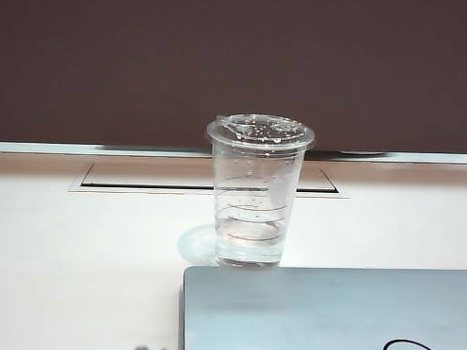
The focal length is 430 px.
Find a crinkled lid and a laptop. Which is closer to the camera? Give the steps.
Crinkled lid: at (265, 132), depth ≈ 37.4 cm
Laptop: at (353, 343), depth ≈ 31.8 cm
Comparison: 31.8 < 37.4
Answer: laptop
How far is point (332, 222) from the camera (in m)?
0.535
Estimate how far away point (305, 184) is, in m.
0.643
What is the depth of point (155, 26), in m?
0.638
